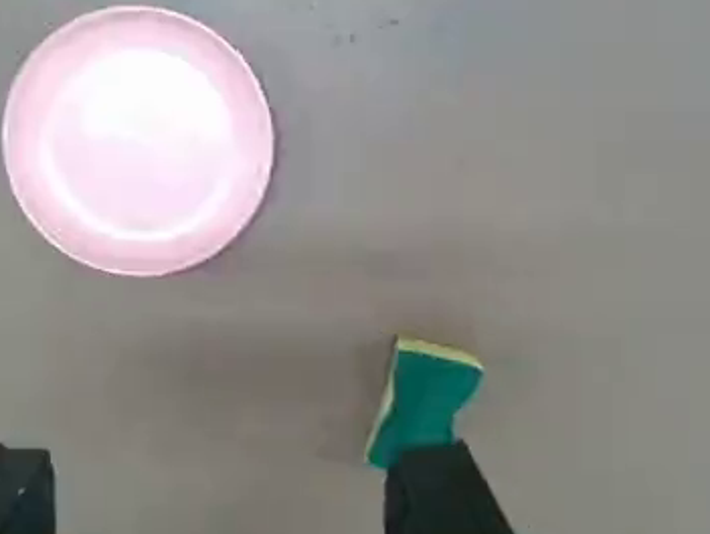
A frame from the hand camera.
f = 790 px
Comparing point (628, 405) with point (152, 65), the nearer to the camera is point (152, 65).
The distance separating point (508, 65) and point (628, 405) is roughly 0.293 metres.
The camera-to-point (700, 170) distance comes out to 0.634 metres.
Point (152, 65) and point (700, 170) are 0.432 metres apart.
